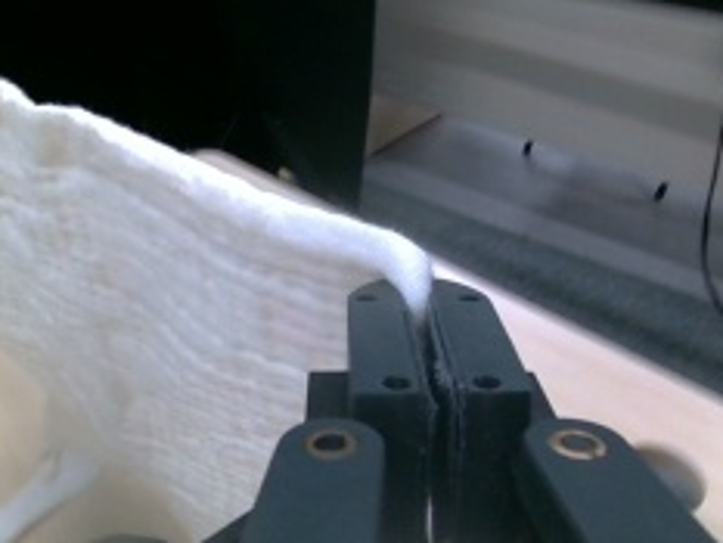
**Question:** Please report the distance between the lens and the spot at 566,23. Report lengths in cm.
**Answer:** About 142 centimeters

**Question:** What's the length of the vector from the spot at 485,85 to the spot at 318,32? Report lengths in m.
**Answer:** About 0.55 meters

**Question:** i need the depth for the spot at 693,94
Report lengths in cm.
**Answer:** About 133 centimeters

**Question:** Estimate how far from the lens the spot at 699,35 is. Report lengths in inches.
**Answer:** About 50 inches

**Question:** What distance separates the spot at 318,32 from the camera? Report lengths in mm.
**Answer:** About 1218 millimeters

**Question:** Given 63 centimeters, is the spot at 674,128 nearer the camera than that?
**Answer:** No

